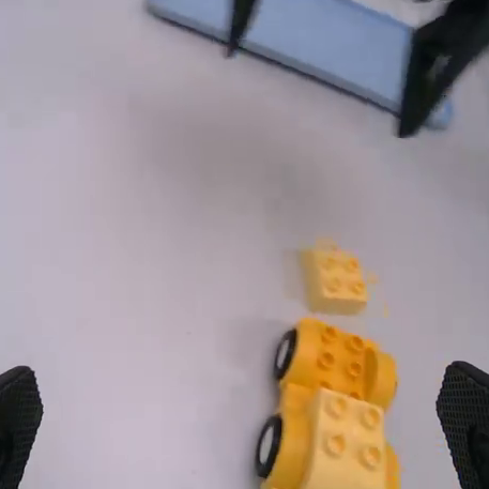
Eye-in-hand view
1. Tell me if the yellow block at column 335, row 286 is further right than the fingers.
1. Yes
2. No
1
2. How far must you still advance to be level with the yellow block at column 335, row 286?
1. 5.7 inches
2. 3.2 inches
1
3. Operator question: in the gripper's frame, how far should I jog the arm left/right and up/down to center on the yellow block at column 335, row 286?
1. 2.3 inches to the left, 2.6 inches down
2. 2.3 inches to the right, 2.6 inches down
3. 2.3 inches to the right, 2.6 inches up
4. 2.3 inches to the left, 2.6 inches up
2
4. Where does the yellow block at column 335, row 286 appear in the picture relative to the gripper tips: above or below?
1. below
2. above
2
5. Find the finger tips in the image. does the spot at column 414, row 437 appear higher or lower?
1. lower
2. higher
1
